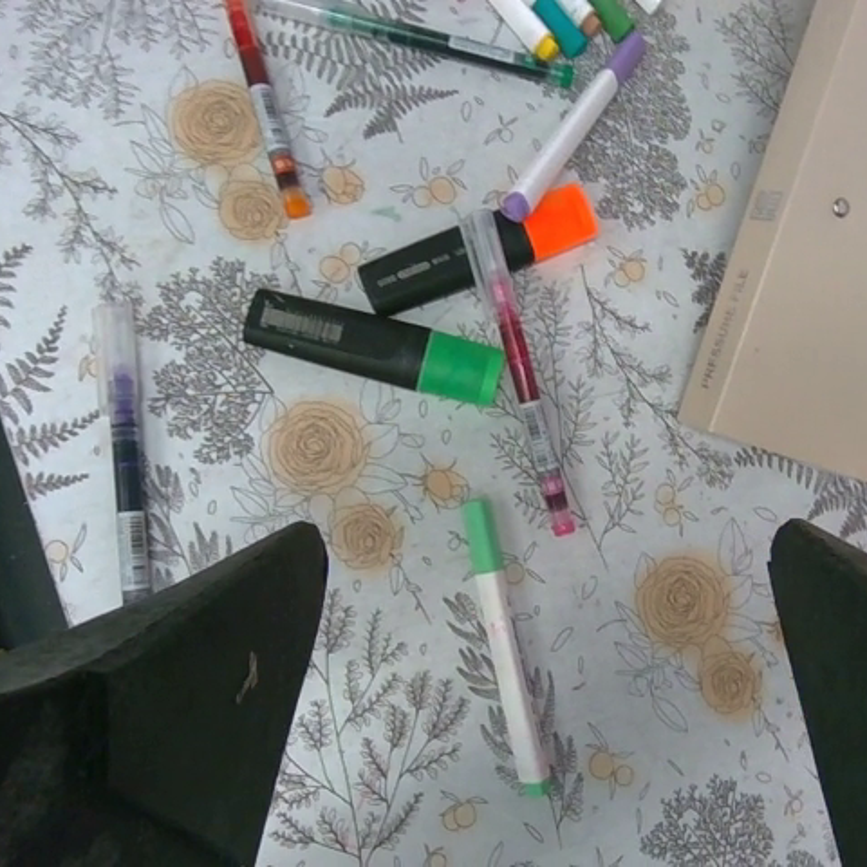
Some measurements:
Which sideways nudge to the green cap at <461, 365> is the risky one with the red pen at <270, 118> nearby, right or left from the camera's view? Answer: left
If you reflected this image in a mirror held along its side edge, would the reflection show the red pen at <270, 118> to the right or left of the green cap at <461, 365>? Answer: right
